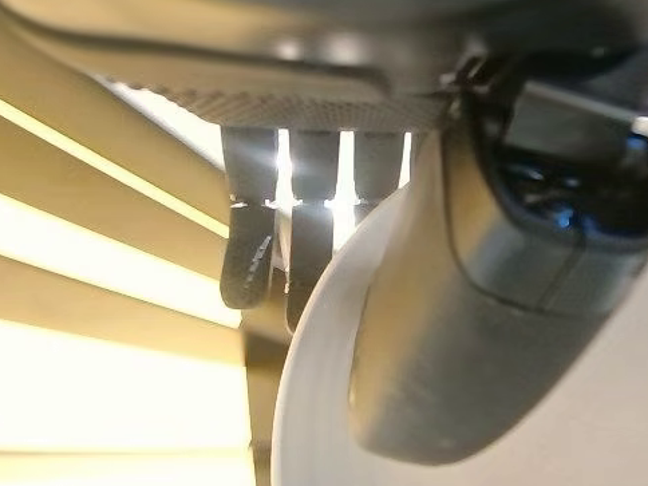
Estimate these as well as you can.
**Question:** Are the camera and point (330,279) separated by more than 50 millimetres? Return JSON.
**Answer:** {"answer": true}

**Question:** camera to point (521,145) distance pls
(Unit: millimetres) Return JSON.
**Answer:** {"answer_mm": 51}

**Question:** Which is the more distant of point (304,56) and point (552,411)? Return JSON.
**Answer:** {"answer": "point (552,411)"}

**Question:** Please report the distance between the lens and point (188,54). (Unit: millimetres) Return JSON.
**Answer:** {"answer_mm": 63}

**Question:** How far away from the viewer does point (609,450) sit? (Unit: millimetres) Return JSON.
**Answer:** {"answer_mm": 110}

